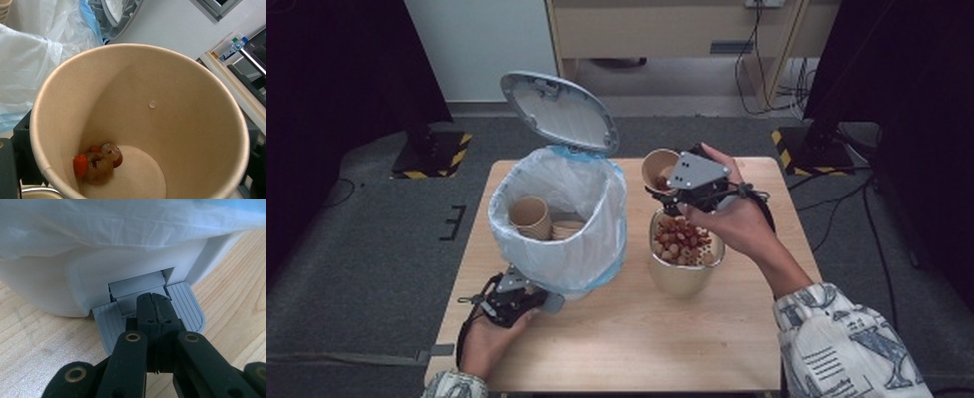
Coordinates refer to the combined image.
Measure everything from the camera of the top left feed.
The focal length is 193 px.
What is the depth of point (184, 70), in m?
0.093
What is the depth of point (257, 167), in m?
0.066
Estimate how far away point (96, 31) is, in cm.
20.7
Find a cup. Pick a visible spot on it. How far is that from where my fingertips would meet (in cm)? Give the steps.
Where the fingertips would meet: at (124, 104), depth ≈ 11.2 cm
Cup: at (169, 102), depth ≈ 10.9 cm
Forward = object depth - fingertip depth = 10.9 - 11.2 = -0.3 cm
Right of the fingertips ≈ 2.5 cm
Down from the fingertips ≈ -0.1 cm
Distance = sqrt(forward^2 + right^2 + down^2) = sqrt((-0.3)^2 + 2.5^2 + (-0.1)^2) = 2.5 cm
